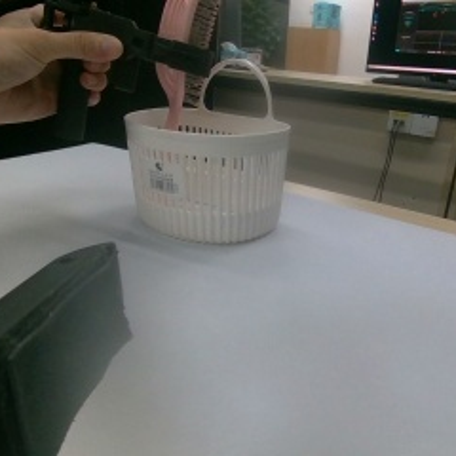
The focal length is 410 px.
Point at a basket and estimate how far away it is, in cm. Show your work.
Location: (208, 166)
Opposite edges: (132, 164), (287, 143)
Apparent size = √((287 − 132)² + (164 − 143)²) = 156 px
True size ≈ 14.0 cm
Depth = focal length × true size / apparent size = 410 × 14.0 / 156 = 36.8 cm
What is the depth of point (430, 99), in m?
1.406
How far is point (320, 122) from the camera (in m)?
1.650
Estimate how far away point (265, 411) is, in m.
0.209
